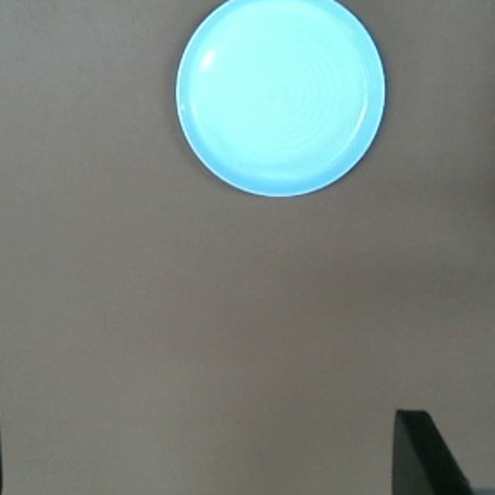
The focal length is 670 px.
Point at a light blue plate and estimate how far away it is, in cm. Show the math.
Position in the image: (280, 88)
Opposite edges: (176, 91), (383, 91)
Size in pixels = 383 - 176 = 207 px
True size ≈ 18.6 cm
Depth = focal length × true size / size in pixels = 670 × 18.6 / 207 = 60.2 cm
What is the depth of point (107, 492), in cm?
68.2
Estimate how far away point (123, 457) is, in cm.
67.6
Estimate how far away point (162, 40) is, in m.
0.613
